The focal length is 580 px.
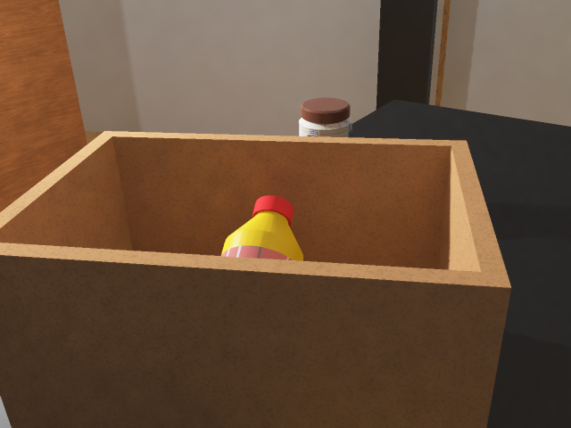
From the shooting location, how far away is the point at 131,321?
1.079 ft

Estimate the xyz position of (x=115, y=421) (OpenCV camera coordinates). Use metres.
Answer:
(-0.108, 0.132, 0.370)

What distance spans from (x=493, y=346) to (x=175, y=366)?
0.579 feet

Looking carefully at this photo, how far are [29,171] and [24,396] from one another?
62.12 inches

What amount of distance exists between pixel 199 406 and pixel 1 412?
7.63 inches

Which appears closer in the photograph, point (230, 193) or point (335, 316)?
point (335, 316)

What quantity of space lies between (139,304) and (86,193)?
0.162 meters

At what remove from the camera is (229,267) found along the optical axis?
30.3 centimetres

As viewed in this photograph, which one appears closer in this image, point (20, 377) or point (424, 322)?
point (424, 322)

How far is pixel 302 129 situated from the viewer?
66.2 centimetres

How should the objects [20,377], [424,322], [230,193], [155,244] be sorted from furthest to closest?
[155,244] → [230,193] → [20,377] → [424,322]

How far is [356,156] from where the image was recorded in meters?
0.461

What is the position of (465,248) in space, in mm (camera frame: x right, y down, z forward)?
(107, 20, 348)

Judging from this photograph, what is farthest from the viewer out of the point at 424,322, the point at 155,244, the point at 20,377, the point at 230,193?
the point at 155,244

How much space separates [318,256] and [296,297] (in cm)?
20.9

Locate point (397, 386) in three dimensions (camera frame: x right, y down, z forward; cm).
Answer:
(6.1, 9.4, 31.9)

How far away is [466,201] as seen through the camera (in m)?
0.361

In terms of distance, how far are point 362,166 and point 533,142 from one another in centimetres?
55.6

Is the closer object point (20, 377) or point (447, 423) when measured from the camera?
point (447, 423)

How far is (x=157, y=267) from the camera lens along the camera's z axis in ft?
1.011

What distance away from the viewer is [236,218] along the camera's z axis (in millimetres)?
505

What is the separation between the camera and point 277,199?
1.437ft

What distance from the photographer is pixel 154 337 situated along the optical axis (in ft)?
1.088
